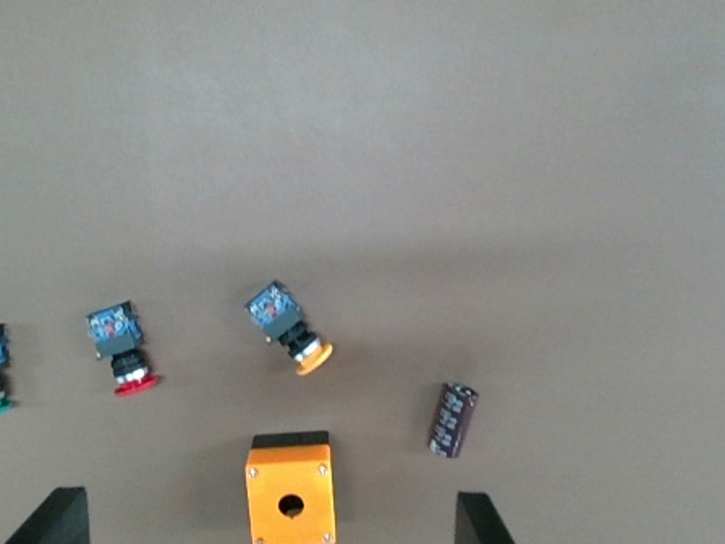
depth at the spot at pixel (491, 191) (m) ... 0.550
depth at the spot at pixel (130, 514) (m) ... 0.579
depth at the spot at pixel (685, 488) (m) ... 0.611
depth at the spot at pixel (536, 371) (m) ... 0.581
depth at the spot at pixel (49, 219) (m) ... 0.528
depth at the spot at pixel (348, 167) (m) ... 0.538
